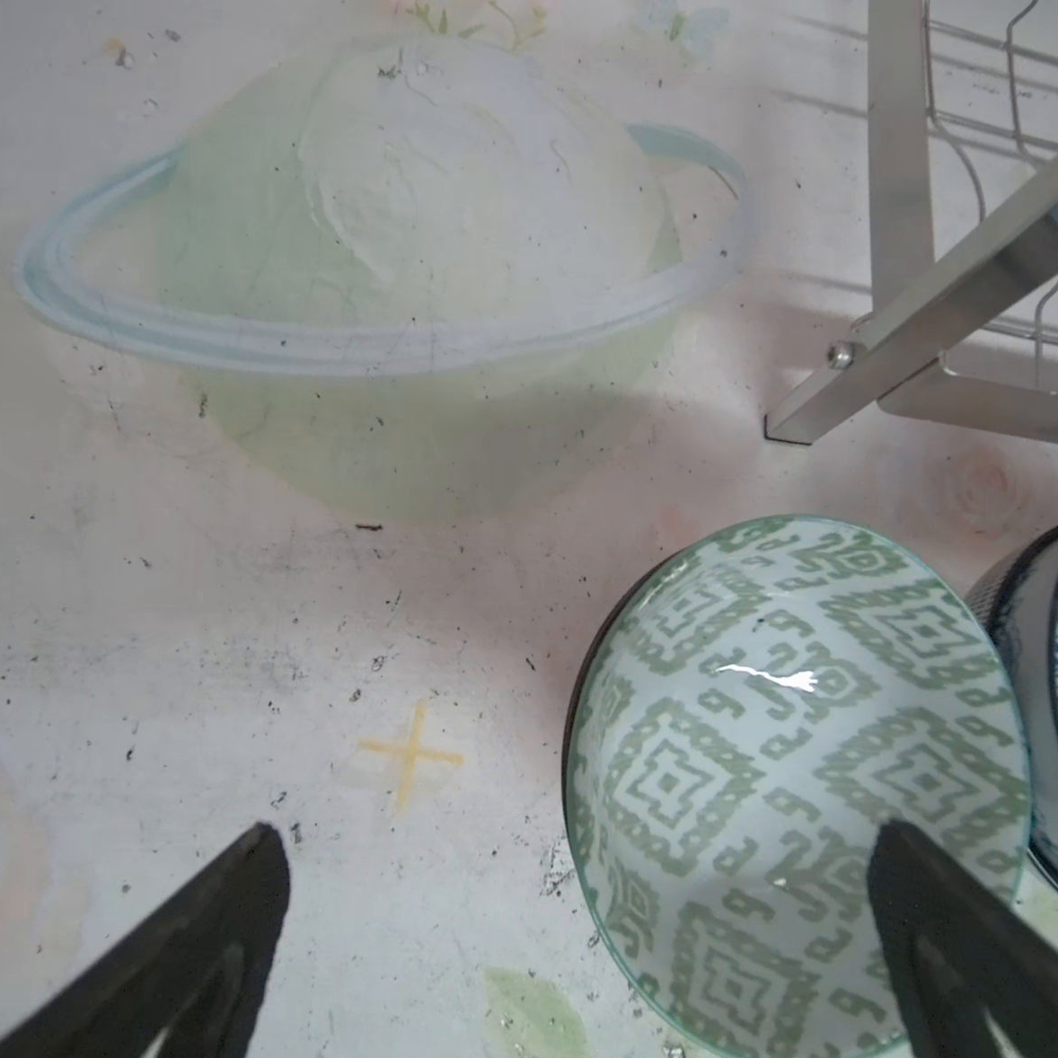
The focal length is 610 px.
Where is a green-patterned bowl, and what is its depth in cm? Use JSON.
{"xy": [788, 775], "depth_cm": 19.4}
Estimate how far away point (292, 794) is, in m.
0.192
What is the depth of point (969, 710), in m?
0.168
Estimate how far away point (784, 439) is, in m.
0.240
